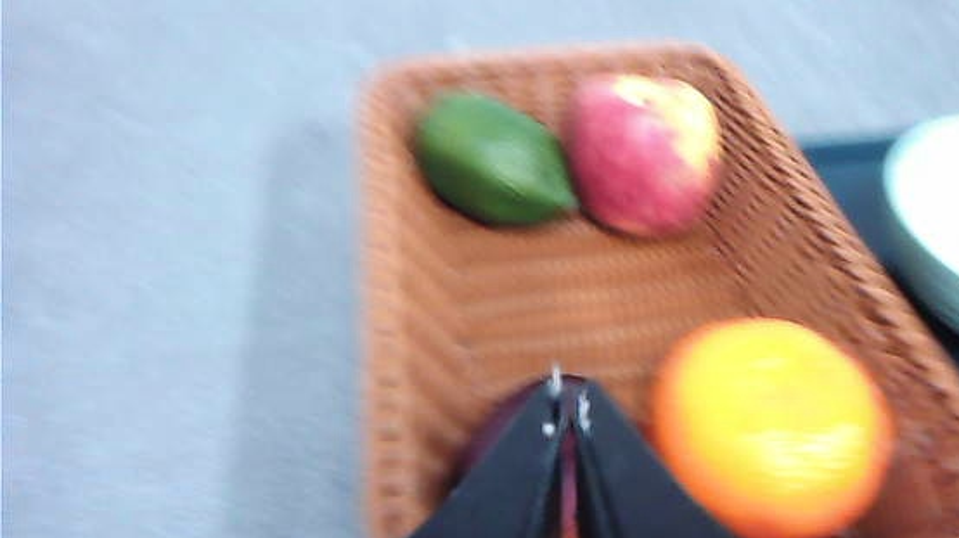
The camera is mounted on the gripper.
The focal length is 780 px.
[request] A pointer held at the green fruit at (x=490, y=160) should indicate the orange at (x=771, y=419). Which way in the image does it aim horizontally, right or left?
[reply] right
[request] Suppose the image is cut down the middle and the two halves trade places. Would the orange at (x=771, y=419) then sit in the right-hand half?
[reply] no
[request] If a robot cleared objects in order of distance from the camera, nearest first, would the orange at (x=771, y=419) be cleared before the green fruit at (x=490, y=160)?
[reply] yes
